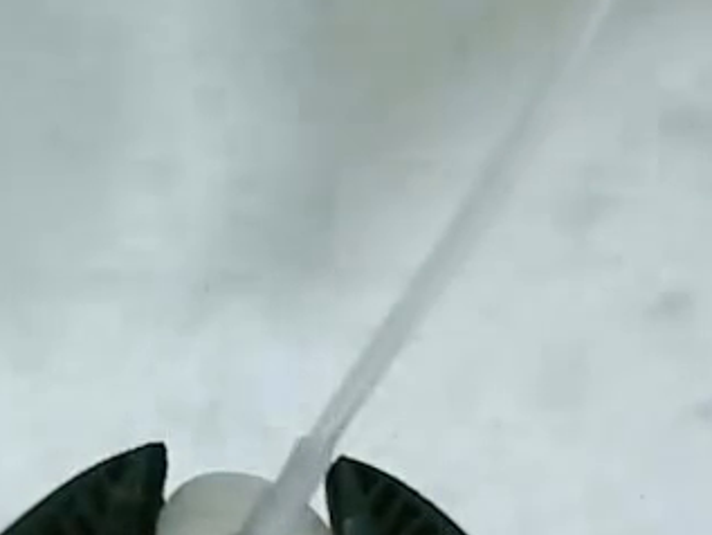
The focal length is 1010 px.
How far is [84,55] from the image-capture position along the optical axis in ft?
0.588

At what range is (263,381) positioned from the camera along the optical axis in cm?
20.2

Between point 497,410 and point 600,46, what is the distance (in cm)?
7.0

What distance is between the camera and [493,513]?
0.209 metres

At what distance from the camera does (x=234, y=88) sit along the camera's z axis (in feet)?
0.596

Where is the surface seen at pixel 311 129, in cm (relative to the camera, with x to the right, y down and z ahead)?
(-0.8, -2.4, 18.4)

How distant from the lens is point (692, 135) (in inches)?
7.16

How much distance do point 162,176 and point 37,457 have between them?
0.231ft

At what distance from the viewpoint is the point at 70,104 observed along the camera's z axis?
18.2cm

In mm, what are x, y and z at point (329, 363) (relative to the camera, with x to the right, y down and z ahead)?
(-5, 19, 200)

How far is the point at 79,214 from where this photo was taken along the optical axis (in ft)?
0.625

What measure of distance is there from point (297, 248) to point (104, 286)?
0.039 metres

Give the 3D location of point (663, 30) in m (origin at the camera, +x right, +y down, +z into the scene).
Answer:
(0.050, -0.039, 0.176)

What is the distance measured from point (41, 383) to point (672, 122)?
0.130 metres

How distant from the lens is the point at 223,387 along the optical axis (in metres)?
0.203

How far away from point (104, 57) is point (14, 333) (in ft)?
0.195

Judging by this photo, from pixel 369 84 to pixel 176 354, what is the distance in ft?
0.213

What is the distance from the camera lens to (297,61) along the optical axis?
0.180 meters
